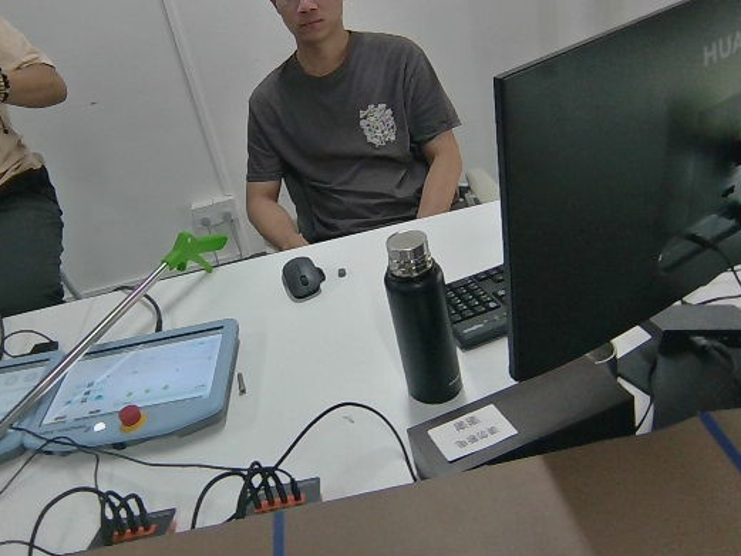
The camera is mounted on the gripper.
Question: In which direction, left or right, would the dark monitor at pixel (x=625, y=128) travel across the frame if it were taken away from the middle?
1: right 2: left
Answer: 1

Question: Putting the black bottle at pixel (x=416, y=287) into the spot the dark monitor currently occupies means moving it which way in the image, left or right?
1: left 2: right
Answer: 2

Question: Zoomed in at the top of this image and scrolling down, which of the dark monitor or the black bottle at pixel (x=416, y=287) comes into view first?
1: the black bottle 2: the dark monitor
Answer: 2

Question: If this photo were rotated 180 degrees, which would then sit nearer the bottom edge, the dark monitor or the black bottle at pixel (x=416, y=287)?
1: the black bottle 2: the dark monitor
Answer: 2

